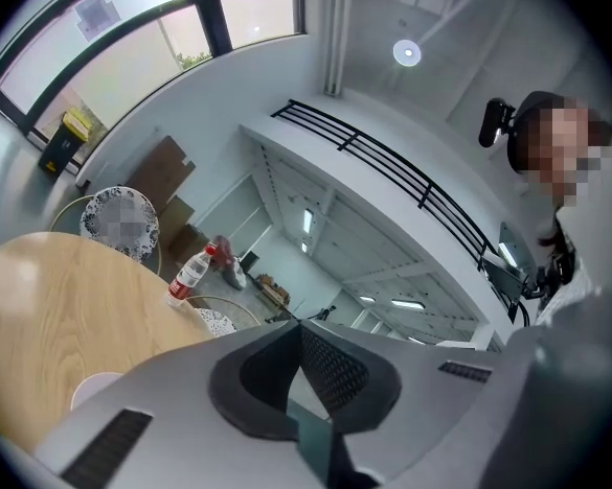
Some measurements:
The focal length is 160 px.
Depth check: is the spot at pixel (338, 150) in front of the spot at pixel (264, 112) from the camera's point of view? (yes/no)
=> Yes
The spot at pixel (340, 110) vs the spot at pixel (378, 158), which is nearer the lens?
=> The spot at pixel (378, 158)
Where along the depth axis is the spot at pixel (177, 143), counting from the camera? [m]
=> 1.59 meters
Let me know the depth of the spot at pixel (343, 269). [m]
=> 4.87 meters
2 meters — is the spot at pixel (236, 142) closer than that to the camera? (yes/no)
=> No
